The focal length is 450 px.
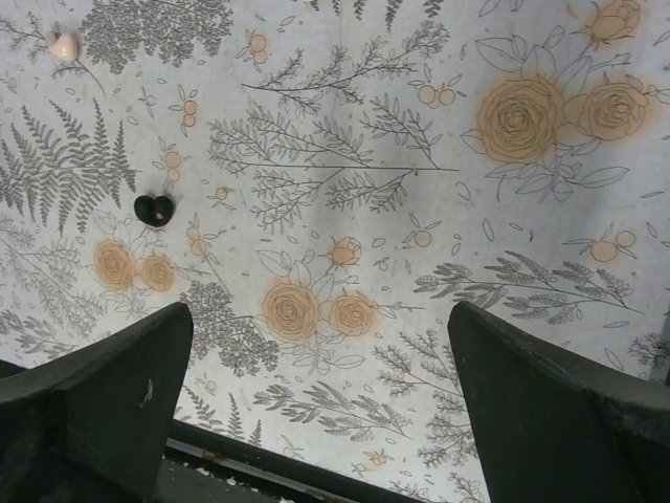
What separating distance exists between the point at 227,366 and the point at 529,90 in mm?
252

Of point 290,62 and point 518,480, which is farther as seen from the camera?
point 290,62

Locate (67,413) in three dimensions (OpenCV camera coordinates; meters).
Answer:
(-0.046, 0.028, 0.076)

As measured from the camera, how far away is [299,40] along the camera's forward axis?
25.8 cm

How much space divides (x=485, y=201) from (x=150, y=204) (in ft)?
0.705

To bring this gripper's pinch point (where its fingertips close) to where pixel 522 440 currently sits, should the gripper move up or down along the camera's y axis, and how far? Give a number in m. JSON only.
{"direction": "down", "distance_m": 0.020}

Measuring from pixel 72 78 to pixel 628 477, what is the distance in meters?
0.375

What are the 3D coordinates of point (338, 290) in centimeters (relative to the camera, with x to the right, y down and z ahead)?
(0.2, 2.4, 27.9)

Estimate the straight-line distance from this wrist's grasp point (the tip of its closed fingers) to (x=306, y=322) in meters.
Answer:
0.144

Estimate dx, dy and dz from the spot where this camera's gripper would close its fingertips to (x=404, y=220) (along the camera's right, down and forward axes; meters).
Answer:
(0.044, -0.037, 0.109)

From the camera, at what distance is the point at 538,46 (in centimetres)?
22.1

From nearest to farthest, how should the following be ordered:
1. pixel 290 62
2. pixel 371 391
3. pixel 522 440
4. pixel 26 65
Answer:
pixel 522 440 < pixel 290 62 < pixel 371 391 < pixel 26 65

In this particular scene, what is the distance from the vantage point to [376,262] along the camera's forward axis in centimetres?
26.7

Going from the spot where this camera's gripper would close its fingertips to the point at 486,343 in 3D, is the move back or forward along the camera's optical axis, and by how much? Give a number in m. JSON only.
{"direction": "back", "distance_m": 0.031}

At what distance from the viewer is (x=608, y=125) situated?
0.217m

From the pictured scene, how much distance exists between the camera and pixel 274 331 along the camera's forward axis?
0.983 ft

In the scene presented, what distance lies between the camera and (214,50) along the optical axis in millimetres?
277

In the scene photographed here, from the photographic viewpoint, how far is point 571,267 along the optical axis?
0.234m

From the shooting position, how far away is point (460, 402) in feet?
0.874

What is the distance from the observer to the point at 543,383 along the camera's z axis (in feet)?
0.286

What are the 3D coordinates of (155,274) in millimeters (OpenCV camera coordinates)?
(-130, 16, 324)

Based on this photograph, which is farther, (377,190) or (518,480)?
(377,190)

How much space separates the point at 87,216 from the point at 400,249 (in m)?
0.238

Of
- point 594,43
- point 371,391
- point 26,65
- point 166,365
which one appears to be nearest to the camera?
point 166,365

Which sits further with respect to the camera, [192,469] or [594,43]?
[192,469]

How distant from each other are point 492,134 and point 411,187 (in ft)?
0.160

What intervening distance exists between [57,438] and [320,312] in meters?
0.216
